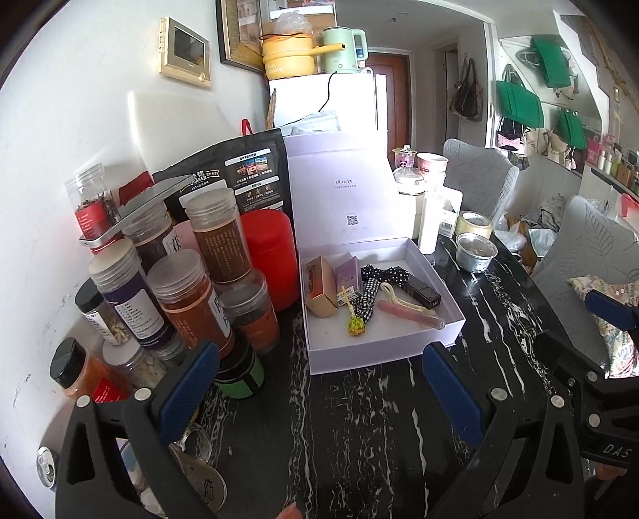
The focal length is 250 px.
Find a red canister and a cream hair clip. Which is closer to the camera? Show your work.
Red canister: pixel (272, 260), depth ≈ 34.6 cm
Cream hair clip: pixel (399, 298), depth ≈ 40.5 cm
Depths: 34.6 < 40.5
Closer: red canister
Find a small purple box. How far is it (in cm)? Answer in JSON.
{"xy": [348, 276], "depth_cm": 41.9}
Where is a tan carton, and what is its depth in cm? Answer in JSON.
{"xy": [320, 288], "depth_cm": 36.8}
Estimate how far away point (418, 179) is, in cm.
46.5
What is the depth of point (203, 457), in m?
0.214
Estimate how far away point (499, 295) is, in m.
0.387
